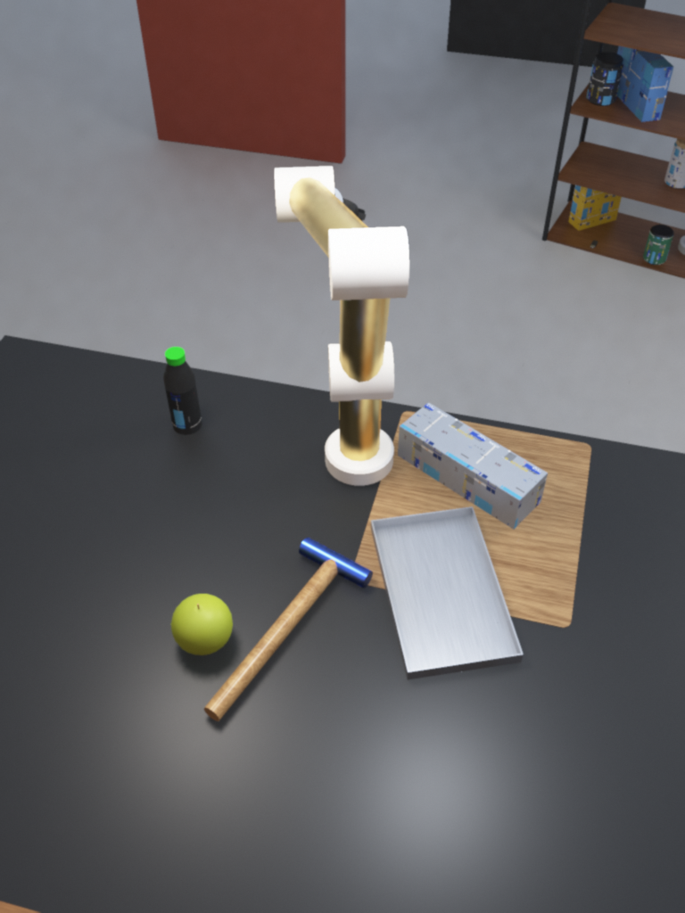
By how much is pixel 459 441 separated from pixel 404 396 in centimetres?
122.1

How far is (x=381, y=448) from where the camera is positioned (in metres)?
1.471

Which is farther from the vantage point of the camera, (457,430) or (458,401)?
(458,401)

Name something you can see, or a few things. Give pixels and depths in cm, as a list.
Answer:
- bottle (181, 392): 147.4 cm
- box (471, 464): 140.1 cm

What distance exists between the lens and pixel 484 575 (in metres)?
1.344

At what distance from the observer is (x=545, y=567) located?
1357mm

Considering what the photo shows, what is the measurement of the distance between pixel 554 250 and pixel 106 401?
197.1 centimetres

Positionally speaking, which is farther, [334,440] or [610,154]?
[610,154]

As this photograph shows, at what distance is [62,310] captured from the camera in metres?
2.912

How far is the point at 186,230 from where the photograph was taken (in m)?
3.207

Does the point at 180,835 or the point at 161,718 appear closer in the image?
the point at 180,835

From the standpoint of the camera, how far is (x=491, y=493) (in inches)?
54.79

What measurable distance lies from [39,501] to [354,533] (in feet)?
1.603

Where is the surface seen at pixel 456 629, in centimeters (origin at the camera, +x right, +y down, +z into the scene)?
(15.5, 23.7, 128.2)

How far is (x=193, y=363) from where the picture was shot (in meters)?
2.743

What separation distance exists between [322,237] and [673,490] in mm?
681

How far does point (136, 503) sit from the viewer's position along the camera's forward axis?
1.443 m

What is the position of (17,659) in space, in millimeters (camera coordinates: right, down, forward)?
(-436, 272, 1258)
